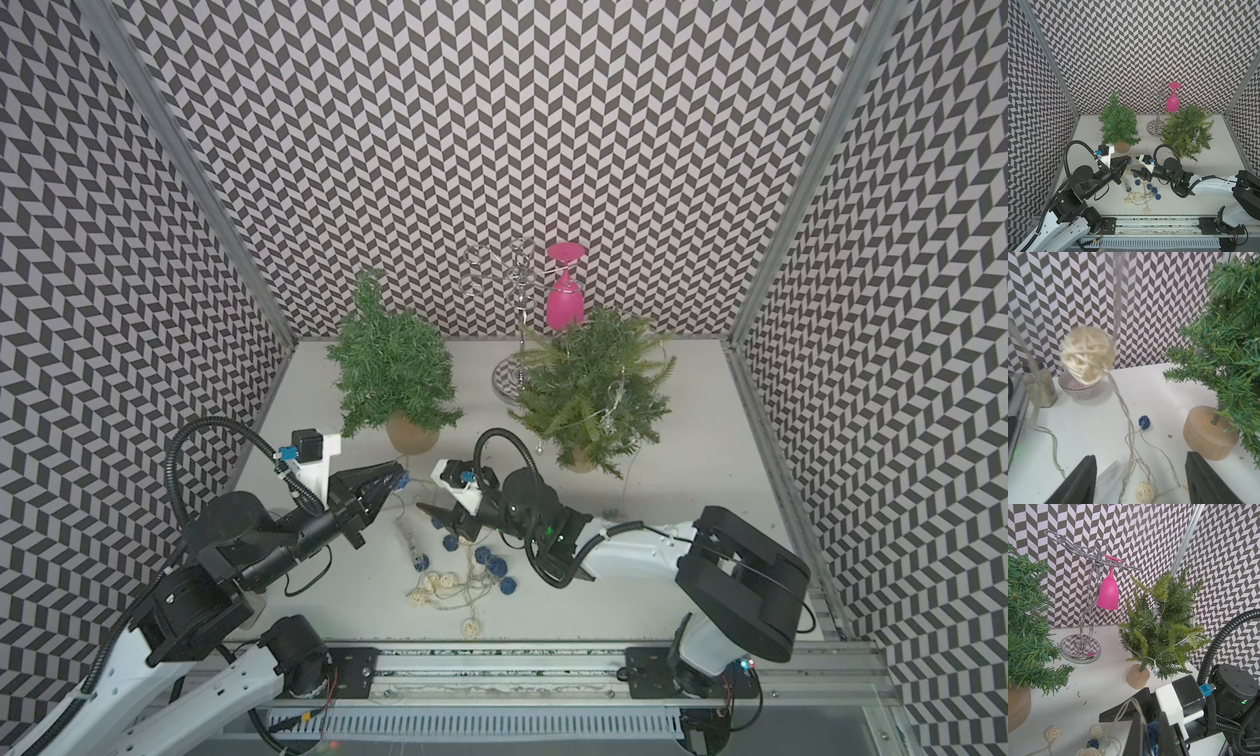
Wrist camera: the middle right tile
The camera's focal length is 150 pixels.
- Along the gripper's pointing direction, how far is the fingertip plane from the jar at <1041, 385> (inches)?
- 10 inches
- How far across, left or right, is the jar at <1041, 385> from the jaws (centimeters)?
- 20 centimeters left
